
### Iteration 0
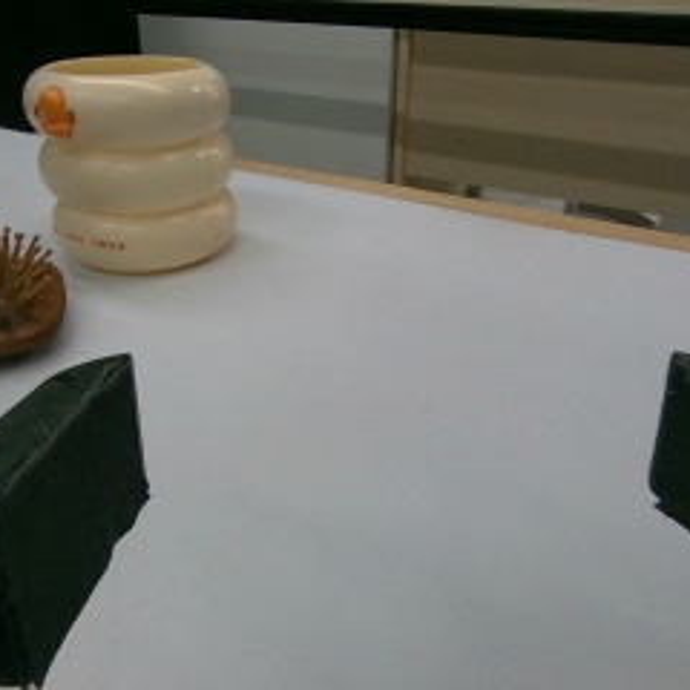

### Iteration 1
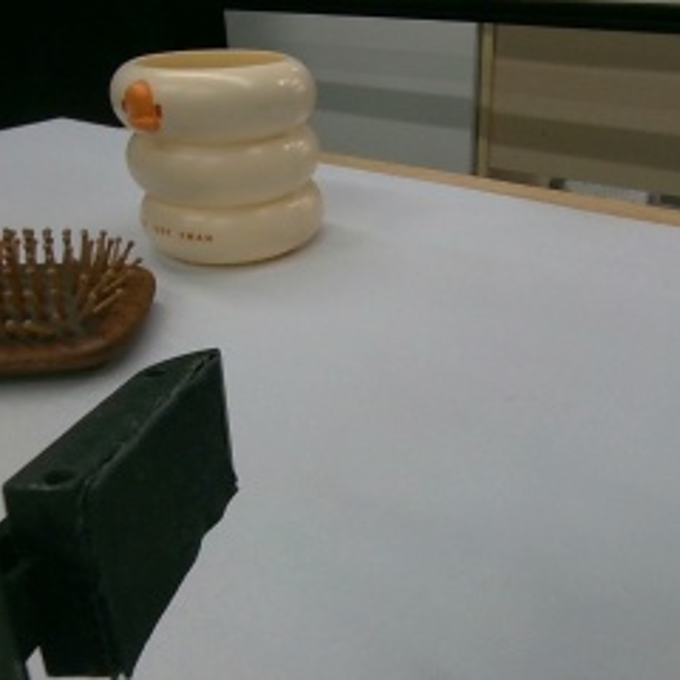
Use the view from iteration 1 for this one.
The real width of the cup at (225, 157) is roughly 0.095 m.
